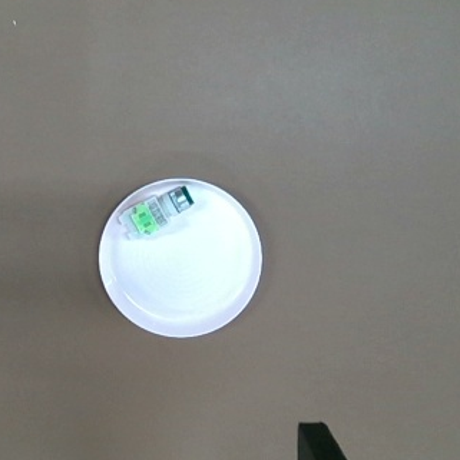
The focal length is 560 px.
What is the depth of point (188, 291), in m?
0.652
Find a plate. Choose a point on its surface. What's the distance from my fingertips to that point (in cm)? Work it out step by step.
Where the fingertips would meet: at (134, 434), depth ≈ 16.4 cm
Plate: at (182, 281), depth ≈ 65.0 cm
Ahead = object depth − fingertip depth = 65.0 − 16.4 = 48.6 cm
Right of the fingertips ≈ 2.5 cm
Down from the fingertips ≈ -0.3 cm
Straight-line distance = √(ahead² + right² + down²) = √(48.6² + 2.5² + (-0.3)²) = 48.7 cm
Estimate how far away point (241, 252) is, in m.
0.633
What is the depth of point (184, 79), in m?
0.611
